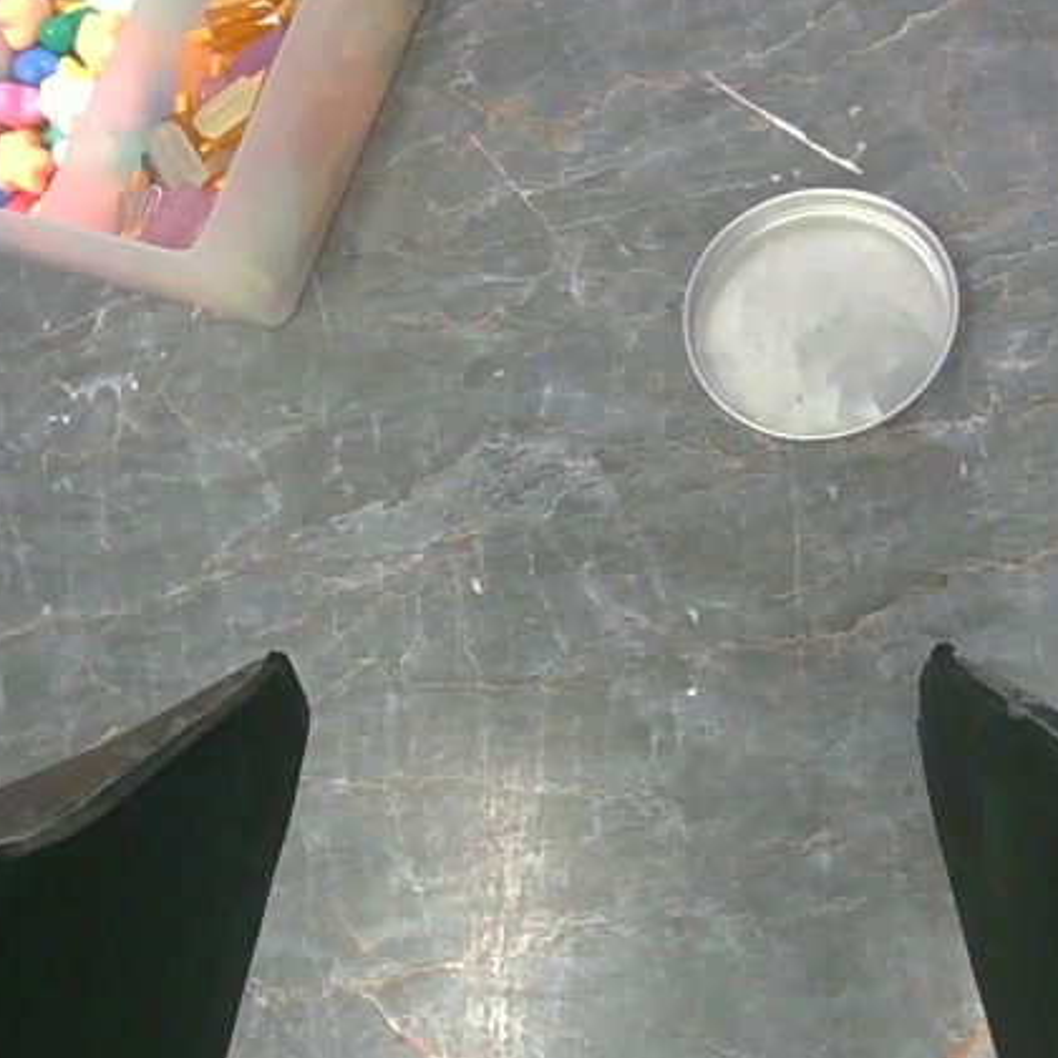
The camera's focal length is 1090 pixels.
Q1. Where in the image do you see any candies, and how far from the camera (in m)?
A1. 39,54, 0.41 m

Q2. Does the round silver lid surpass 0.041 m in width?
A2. yes

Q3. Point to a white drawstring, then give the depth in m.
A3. white drawstring not found

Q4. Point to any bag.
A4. no bag in this image

